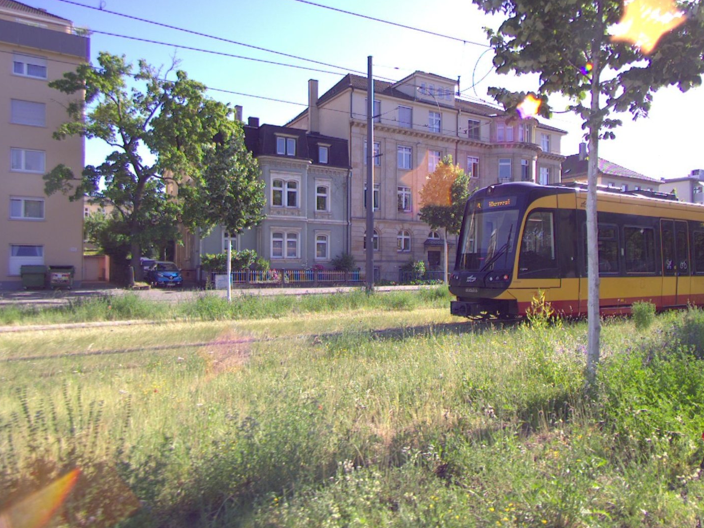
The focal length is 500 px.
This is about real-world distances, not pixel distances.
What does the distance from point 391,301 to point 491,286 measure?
6.09 meters

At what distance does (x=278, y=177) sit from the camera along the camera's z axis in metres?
39.5

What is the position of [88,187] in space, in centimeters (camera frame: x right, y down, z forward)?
(-1414, -395, 2656)

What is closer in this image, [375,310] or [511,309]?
[511,309]

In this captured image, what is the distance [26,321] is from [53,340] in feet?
10.2

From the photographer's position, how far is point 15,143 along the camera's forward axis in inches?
1156

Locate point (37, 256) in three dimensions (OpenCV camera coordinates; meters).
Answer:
(-19.06, -0.42, 30.12)

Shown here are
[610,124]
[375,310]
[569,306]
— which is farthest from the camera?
[375,310]

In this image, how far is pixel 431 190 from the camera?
72.4ft

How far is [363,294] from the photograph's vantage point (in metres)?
18.0

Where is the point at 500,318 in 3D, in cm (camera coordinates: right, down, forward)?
(378, 134, 1262)

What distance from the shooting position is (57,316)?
1237 centimetres

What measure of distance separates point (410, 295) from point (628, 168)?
62429 millimetres

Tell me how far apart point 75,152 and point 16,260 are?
715 cm

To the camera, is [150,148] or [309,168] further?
[309,168]

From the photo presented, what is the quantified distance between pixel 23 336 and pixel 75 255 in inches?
985

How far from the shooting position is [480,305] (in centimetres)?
1191

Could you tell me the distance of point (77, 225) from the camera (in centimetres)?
3101

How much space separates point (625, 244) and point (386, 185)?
31.7 meters

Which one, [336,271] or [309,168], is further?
[309,168]

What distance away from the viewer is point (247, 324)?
10.7 m

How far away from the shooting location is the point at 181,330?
9.98 m

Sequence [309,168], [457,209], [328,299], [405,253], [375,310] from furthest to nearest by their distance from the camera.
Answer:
[405,253]
[309,168]
[328,299]
[375,310]
[457,209]
